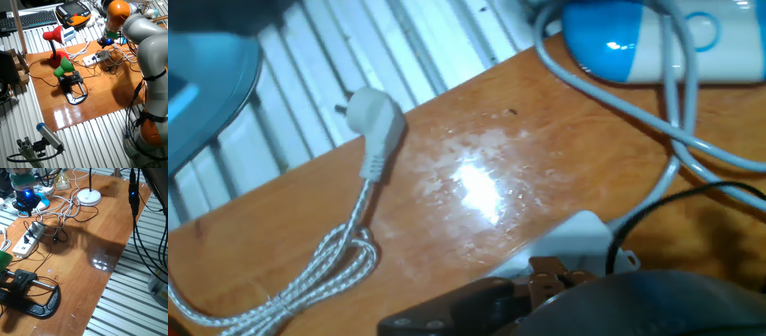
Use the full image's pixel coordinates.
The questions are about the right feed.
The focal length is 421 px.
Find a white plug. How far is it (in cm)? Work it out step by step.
Position in the image: (375, 126)
Endpoints: (368, 88), (386, 162)
Apparent span = √((386 - 368)² + (162 - 88)²) = 76 px
Real span ≈ 5.4 cm
Depth = focal length · real span / apparent span = 421 · 5.4 / 76 = 29.9 cm
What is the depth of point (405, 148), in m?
0.33
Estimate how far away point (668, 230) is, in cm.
30.2
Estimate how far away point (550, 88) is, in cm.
32.3
